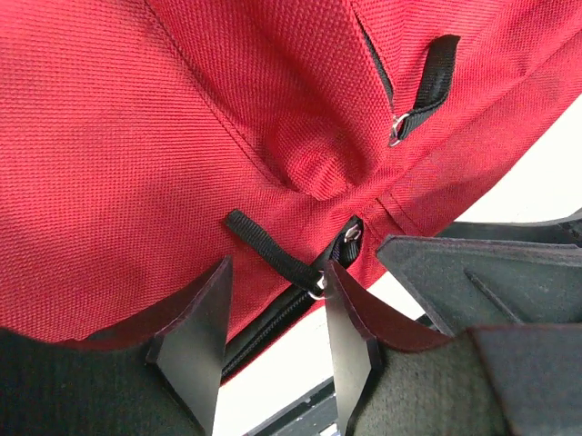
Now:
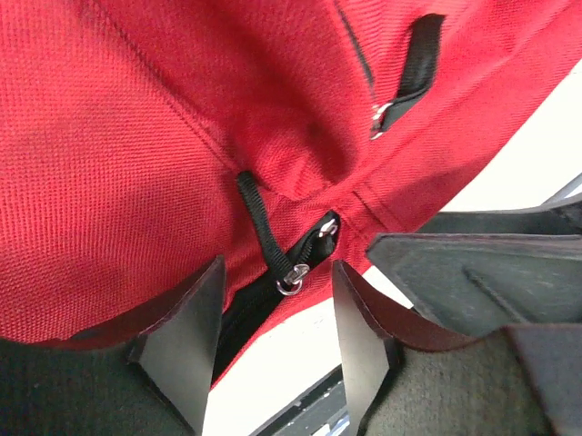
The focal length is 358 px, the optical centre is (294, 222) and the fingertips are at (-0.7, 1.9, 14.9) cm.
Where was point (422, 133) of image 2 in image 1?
[440, 144]
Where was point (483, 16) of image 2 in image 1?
[498, 39]
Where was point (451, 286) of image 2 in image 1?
[453, 287]
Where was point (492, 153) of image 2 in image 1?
[507, 165]
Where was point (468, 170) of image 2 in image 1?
[484, 181]
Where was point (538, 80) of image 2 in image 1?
[552, 99]
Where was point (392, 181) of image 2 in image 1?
[412, 189]
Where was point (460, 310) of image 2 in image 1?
[461, 309]
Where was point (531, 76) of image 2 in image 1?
[545, 95]
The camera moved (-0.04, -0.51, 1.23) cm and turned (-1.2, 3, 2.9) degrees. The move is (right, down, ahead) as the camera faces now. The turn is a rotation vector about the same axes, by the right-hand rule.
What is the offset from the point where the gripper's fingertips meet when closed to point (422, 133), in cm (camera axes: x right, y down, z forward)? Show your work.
In image 1: (440, 144)
Lens distortion: small
With the camera's turn undone = (440, 144) rotated by (1.2, -3, -2.9) degrees = (415, 131)
Parallax in x = 415 - 422 = -7 px, too small to triangulate
Estimated depth: about 15.8 cm
Right of the camera = (x - centre x) * depth / focal length = (422 - 294) * 15.8 / 358 = 5.6 cm
Down from the camera = (y - centre y) * depth / focal length = (133 - 222) * 15.8 / 358 = -3.9 cm
Offset = (right, down, depth) - fingertips = (5.6, -3.9, 15.8) - (-0.7, 1.9, 14.9) = (6.3, -5.8, 0.9) cm
Would closing now pinch that exact spot? no
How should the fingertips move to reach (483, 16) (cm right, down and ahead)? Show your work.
In image 1: (498, 39)
Lens distortion: small
With the camera's turn undone = (498, 39) rotated by (1.2, -3, -2.9) degrees = (467, 25)
Parallax in x = 467 - 483 = -16 px
Pixels from centre = 467 - 294 = 173 px
Depth = (focal length * move right - pixels from centre * move ahead) / parallax = (358 * (-0.04) - 173 * 1.23) / (-16) = (-14.32 - 212.79) / (-16) = -227.11 / (-16) = 14.2 cm
Right of the camera: about 7.6 cm
Down from the camera: about -8.3 cm
Offset = (right, down, depth) - fingertips = (7.6, -8.3, 14.2) - (-0.7, 1.9, 14.9) = (8.3, -10.2, -0.7) cm
Would closing now pinch that exact spot? no
